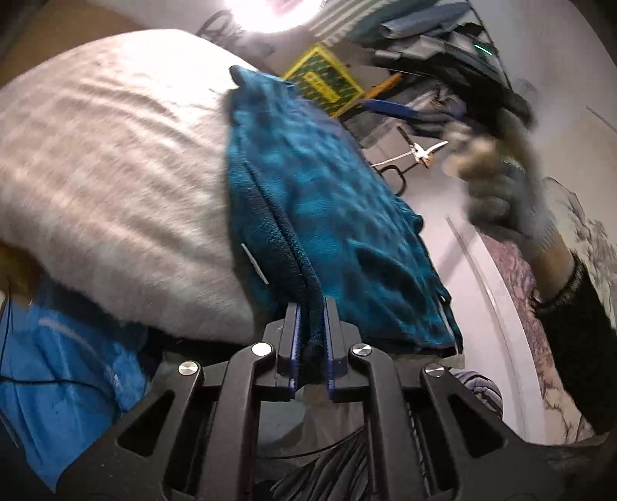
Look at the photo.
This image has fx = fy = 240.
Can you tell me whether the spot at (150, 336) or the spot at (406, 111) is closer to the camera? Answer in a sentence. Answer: The nearer one is the spot at (150, 336).
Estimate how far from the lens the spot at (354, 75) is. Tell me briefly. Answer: Roughly 104.3 cm.
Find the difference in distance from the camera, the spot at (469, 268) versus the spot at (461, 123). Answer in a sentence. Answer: I'd say 101.3 cm.
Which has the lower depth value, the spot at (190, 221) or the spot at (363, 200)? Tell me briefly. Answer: The spot at (190, 221), it seems.
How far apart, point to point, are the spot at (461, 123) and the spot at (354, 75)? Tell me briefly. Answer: ~116.2 cm
